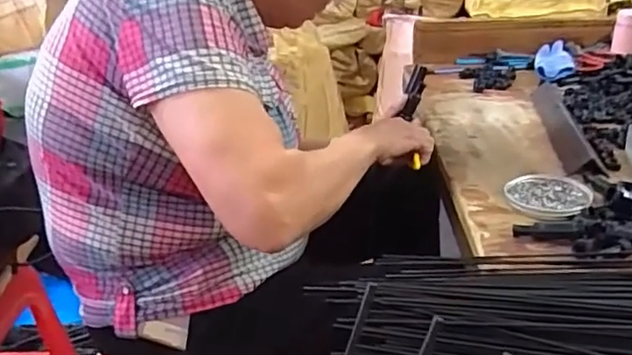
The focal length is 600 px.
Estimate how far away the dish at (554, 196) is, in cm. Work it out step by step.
Opposite edges: (503, 191), (592, 202)
True size ~ 10.3 cm
Size in pixels = sqrt((592 - 503)**2 + (202 - 191)**2) = 90 px
Distance = focal length * true size / size in pixels = 600 * 10.3 / 90 = 68.7 cm
